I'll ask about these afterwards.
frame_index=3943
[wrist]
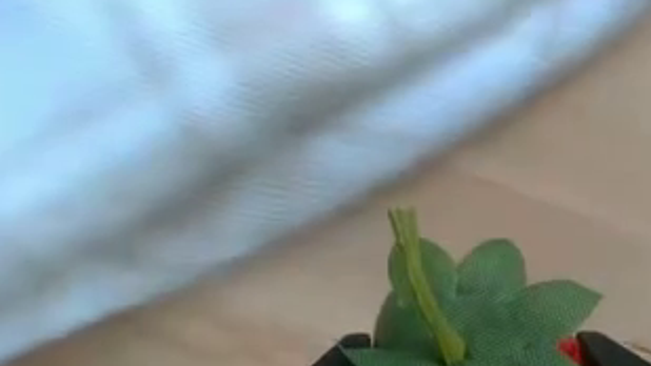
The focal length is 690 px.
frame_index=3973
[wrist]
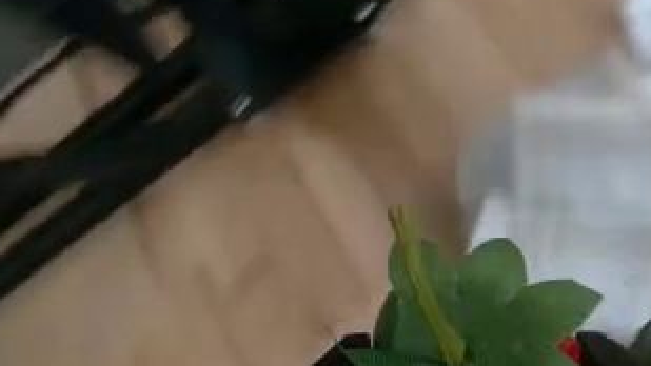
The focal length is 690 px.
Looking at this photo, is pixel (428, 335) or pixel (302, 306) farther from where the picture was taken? pixel (302, 306)
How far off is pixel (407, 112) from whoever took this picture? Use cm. 45.5 cm
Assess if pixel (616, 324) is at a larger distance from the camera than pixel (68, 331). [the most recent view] no
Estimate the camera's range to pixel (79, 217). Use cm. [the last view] 53.8 cm
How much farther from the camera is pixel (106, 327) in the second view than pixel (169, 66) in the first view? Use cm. 38.4 cm
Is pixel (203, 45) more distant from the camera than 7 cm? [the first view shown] yes
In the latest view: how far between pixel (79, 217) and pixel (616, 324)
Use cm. 39.8 cm
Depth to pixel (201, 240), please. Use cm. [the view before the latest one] 14.1 cm
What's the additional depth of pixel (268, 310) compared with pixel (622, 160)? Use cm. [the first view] 2.0 cm
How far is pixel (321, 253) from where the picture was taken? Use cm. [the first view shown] 15.1 cm
